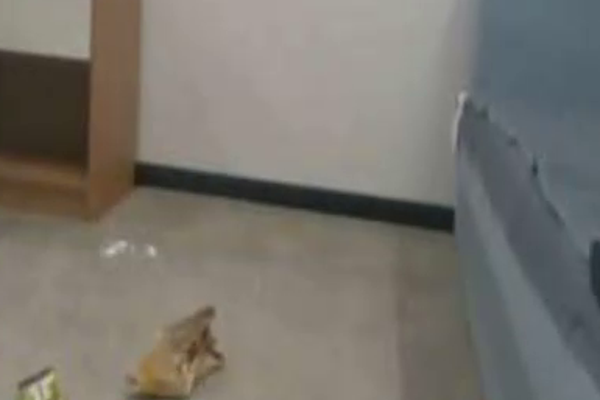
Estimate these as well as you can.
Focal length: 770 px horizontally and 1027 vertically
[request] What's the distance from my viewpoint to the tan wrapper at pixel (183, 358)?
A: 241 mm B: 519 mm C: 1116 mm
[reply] C: 1116 mm
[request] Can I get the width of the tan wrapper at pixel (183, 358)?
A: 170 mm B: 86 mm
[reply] B: 86 mm
